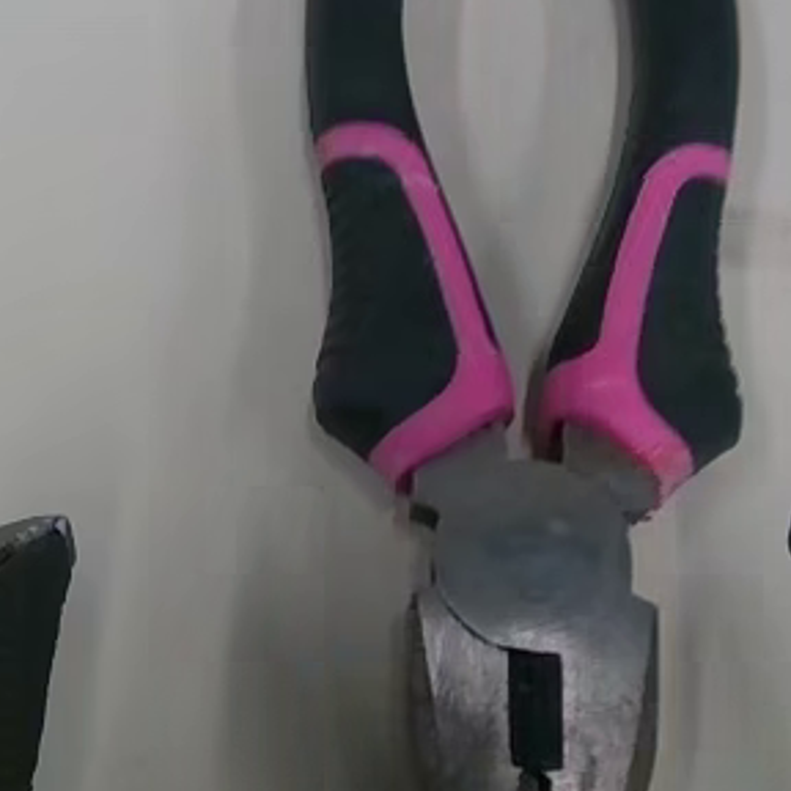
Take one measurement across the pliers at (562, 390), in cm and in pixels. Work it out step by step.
Physical size ≈ 5.0 cm
Edges: (314, 392), (737, 389)
Apparent size = √((737 - 314)² + (392 - 389)²) = 423 px
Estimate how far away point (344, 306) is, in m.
0.128
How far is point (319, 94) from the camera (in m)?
0.138
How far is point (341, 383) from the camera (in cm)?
12.6
